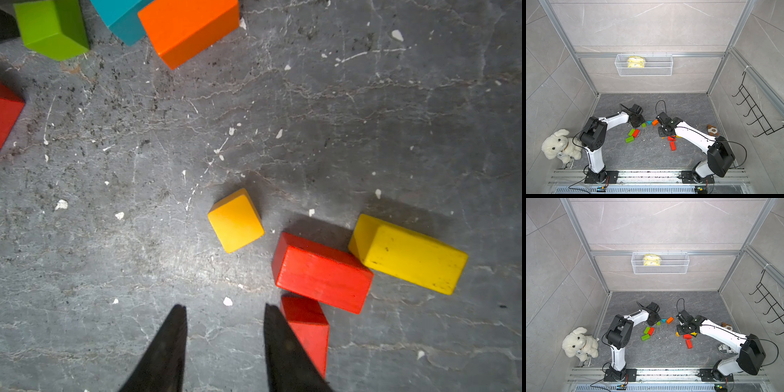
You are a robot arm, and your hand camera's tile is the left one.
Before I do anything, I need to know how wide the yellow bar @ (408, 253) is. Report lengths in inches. 1.2 inches
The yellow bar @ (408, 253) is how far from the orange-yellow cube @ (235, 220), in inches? 4.5 inches
